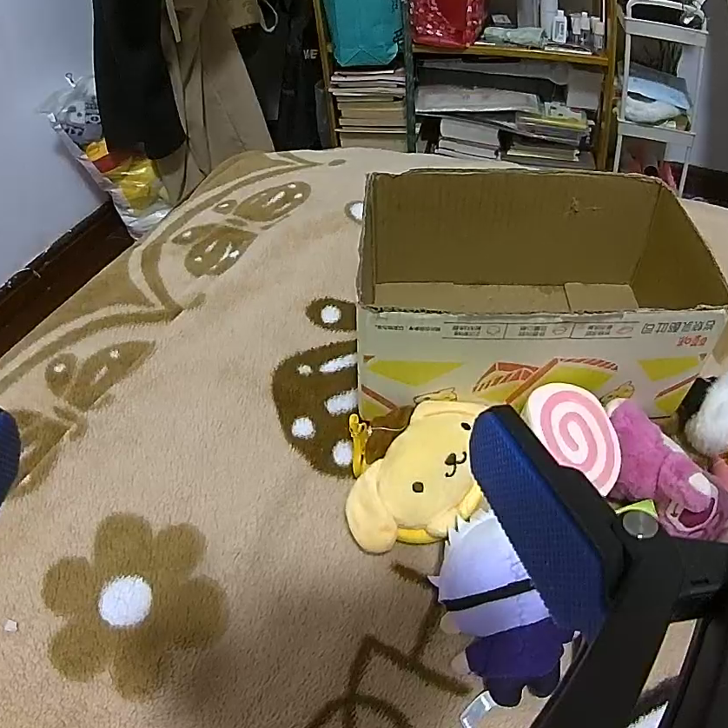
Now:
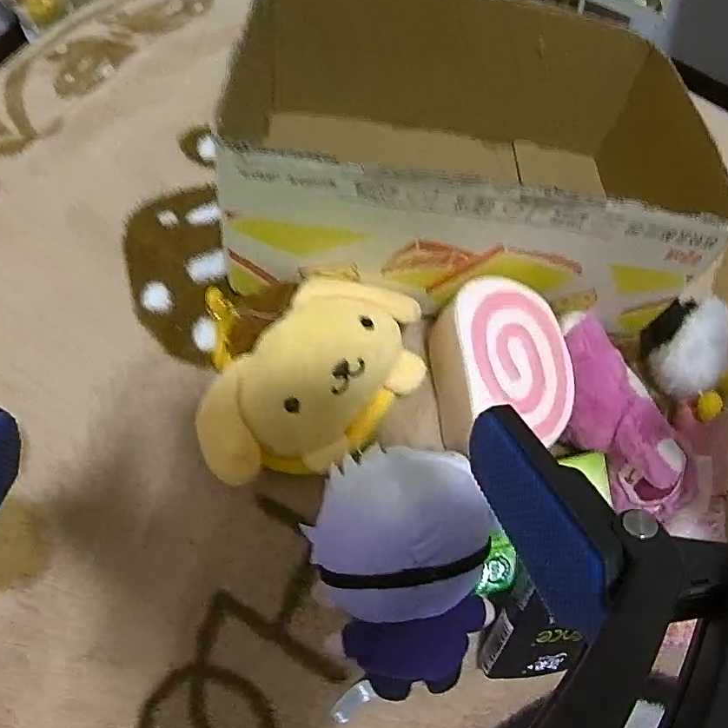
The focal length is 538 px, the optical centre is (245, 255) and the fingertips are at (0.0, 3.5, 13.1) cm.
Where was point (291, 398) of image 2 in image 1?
[416, 482]
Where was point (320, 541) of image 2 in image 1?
[443, 583]
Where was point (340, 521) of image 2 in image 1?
[457, 563]
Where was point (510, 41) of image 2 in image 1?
[551, 205]
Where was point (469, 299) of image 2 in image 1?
[536, 400]
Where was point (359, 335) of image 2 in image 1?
[461, 435]
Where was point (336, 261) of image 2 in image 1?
[440, 386]
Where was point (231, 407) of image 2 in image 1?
[372, 495]
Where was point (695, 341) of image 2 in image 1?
[718, 405]
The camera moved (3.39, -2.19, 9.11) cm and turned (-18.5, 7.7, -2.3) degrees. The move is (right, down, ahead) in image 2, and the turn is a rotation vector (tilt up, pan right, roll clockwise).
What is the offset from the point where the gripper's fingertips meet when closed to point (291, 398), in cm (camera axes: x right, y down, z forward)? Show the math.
Match in image 1: (416, 482)
Lens distortion: too large to triangulate
Depth by eye ≈ 21.1 cm
Right of the camera = (x - centre x) * depth / focal length = (291 - 245) * 21.1 / 538 = 1.8 cm
Down from the camera = (y - centre y) * depth / focal length = (398 - 255) * 21.1 / 538 = 5.6 cm
Offset = (right, down, depth) - fingertips = (1.8, 5.6, 21.1) - (0.0, 3.5, 13.1) = (1.8, 2.1, 8.0) cm
Would the fingertips close on that exact spot? no
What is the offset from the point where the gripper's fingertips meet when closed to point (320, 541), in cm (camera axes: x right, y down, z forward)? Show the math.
Match in image 1: (443, 583)
Lens distortion: too large to triangulate
Depth by eye ≈ 18.2 cm
Right of the camera ≈ 2.8 cm
Down from the camera ≈ 10.9 cm
Offset = (right, down, depth) - fingertips = (2.8, 10.9, 18.2) - (0.0, 3.5, 13.1) = (2.8, 7.4, 5.1) cm
Would the fingertips close on that exact spot? no
